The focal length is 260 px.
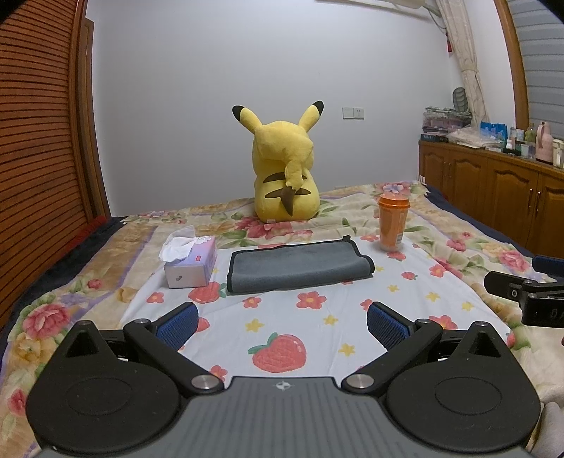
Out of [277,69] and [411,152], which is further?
[411,152]

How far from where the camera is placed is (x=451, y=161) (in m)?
1.50

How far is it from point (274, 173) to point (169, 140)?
120.8 centimetres

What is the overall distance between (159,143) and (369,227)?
62.64 inches

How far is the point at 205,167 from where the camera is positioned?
1762 millimetres

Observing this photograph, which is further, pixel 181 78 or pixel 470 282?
pixel 181 78

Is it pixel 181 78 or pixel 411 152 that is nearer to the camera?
pixel 181 78

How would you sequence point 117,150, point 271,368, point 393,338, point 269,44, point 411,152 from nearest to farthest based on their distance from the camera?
point 393,338 < point 271,368 < point 269,44 < point 117,150 < point 411,152

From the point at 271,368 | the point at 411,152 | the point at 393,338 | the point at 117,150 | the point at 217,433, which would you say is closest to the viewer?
the point at 217,433

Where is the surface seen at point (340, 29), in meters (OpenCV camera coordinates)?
(0.417, -1.610, 1.439)

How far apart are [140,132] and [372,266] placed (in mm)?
1842

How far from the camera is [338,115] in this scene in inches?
67.82

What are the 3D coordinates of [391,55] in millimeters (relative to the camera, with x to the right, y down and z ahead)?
(833, -1482, 1537)

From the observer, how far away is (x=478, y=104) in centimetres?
131.7

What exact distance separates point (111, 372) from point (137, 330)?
3.0 cm

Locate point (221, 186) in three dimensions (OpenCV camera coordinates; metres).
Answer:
(-0.457, -0.415, 1.833)

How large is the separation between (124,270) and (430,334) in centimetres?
72.2

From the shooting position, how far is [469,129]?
55.40 inches

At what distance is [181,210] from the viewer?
3.662 feet

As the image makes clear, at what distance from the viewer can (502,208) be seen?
1.10m

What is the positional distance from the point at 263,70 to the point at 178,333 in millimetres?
1893

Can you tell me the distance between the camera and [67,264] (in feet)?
1.86

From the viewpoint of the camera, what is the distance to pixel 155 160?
66.29 inches
